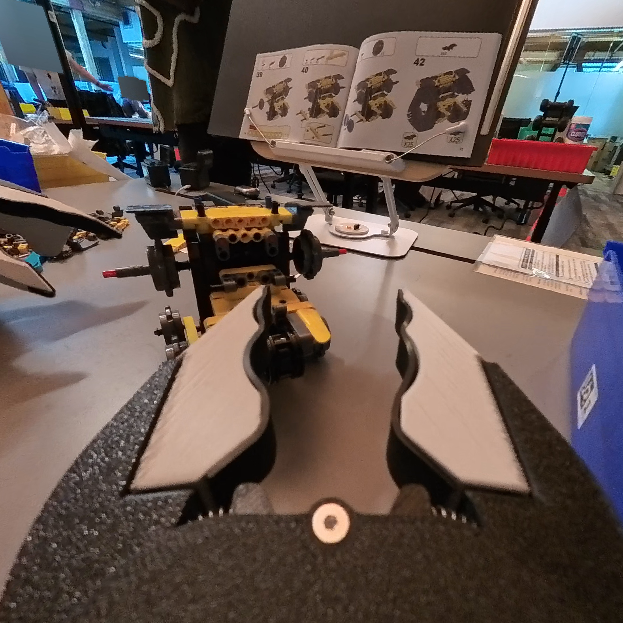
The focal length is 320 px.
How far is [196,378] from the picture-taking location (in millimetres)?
88

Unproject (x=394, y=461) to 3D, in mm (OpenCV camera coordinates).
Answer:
(21, 37, 75)

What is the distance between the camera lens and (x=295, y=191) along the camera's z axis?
4.411 metres

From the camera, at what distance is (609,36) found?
15.498 feet

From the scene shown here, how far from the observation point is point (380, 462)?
19.5 centimetres

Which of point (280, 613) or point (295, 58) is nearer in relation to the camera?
point (280, 613)

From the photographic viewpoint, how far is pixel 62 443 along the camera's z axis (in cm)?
21.0

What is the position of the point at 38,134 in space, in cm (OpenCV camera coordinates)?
(-63.1, -41.1, 82.5)

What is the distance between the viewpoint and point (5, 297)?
0.365m

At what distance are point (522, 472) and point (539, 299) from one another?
0.416m

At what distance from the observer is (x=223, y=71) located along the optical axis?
57.0 centimetres

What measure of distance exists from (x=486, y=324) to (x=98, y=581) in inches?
14.36

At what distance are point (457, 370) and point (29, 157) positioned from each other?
79.8 centimetres

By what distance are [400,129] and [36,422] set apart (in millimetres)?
454

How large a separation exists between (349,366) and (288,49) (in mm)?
487

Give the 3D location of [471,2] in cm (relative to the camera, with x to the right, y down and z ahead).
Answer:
(18.3, -34.4, 35.2)

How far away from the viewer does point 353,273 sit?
17.31 inches

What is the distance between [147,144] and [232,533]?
4190 millimetres

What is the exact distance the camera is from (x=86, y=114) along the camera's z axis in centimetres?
347.7
